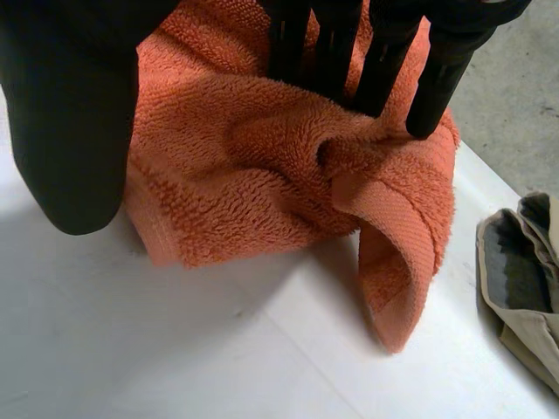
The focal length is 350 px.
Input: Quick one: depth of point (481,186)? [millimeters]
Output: 424 millimeters.
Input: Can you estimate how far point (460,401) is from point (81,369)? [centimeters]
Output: 16.6 centimeters.
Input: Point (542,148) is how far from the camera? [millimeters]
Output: 512 millimeters.
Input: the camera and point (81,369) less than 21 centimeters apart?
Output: Yep.
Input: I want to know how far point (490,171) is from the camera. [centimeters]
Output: 52.1 centimeters.
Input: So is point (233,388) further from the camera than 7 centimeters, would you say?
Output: Yep.
